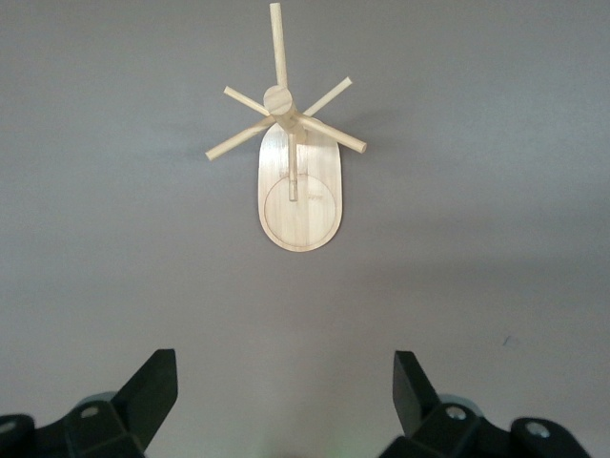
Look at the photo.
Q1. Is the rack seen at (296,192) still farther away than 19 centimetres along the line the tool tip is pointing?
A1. yes

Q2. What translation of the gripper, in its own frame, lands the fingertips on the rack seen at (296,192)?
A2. left by 0.4 centimetres, up by 8.6 centimetres and forward by 29.0 centimetres

